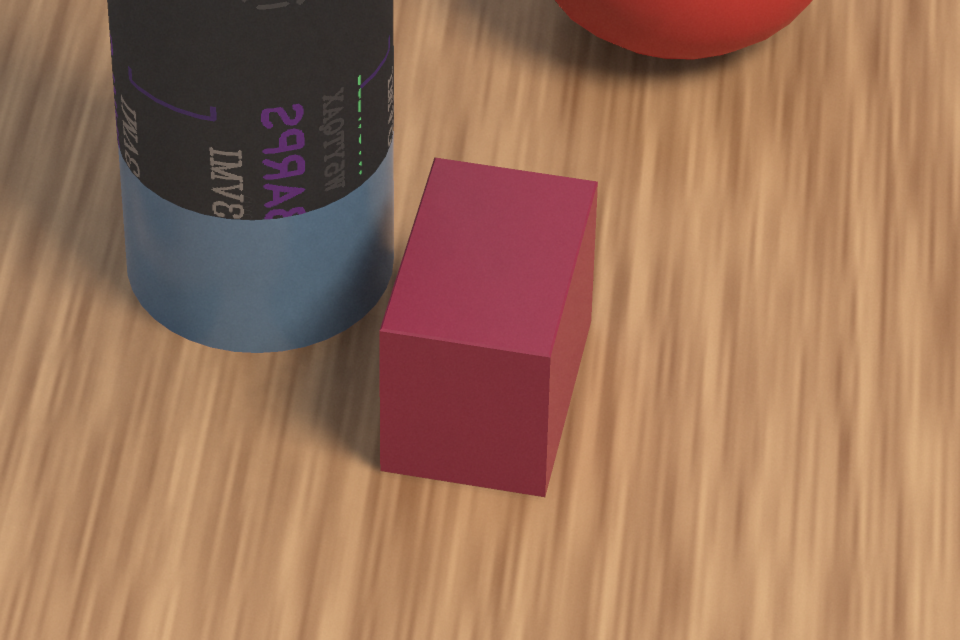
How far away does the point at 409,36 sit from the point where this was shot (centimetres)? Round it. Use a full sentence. The point at 409,36 has a depth from the camera of 91 cm.
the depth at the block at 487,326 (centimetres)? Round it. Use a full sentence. From the look of it, the block at 487,326 is 78 cm from the camera.
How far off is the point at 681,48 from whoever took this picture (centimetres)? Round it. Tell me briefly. The depth of the point at 681,48 is 88 cm.
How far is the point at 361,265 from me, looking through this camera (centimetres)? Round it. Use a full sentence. From the viewpoint of this photo, the point at 361,265 is 83 cm away.
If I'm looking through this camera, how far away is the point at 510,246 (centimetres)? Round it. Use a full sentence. Relative to the camera, the point at 510,246 sits at a depth of 80 cm.
